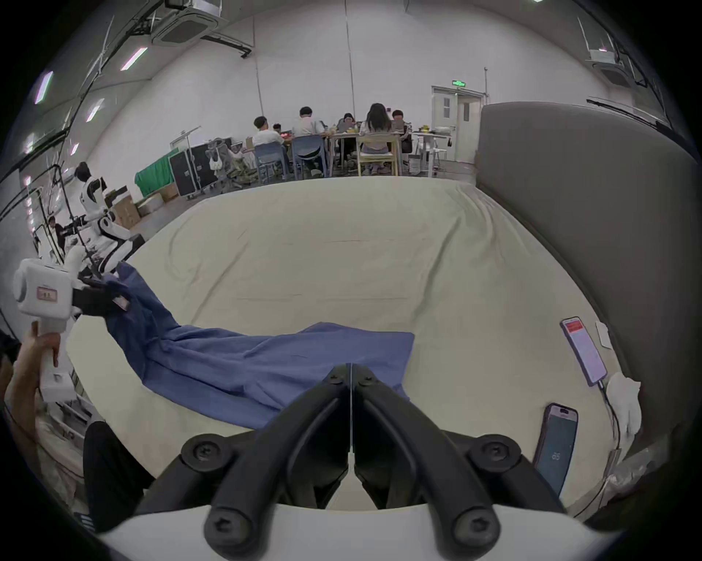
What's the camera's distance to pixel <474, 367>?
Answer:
Roughly 27 cm.
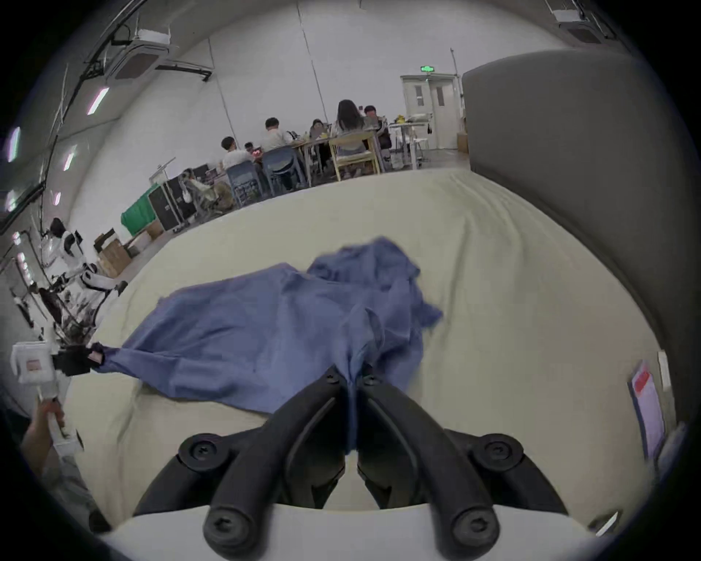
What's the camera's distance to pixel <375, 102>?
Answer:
Roughly 395 cm.
